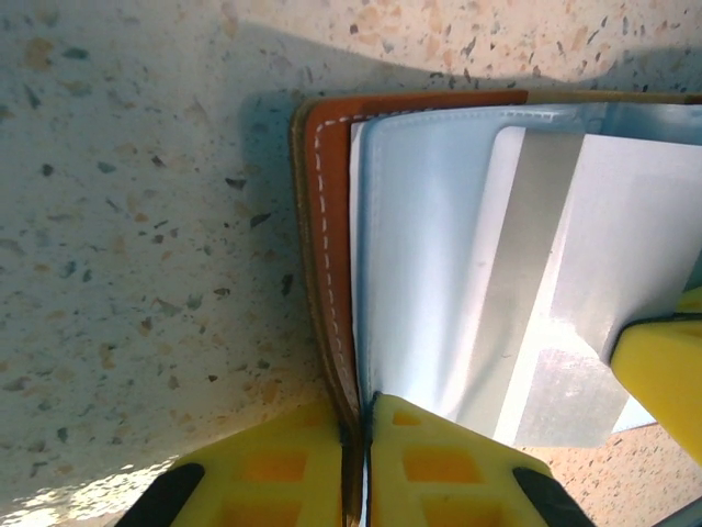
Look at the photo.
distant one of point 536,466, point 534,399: point 534,399
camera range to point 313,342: 90mm
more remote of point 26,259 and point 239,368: point 239,368
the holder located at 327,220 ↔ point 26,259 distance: 44mm
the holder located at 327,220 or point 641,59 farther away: point 641,59
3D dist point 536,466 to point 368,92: 66mm
